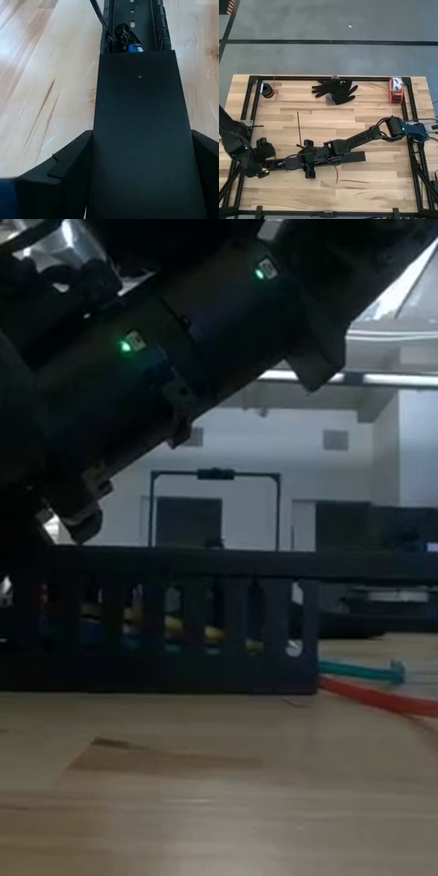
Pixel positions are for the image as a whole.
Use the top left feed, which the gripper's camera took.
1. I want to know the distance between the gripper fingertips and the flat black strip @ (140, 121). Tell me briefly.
Measured at the fingertips, my distance to the flat black strip @ (140, 121) is 0.014 m.
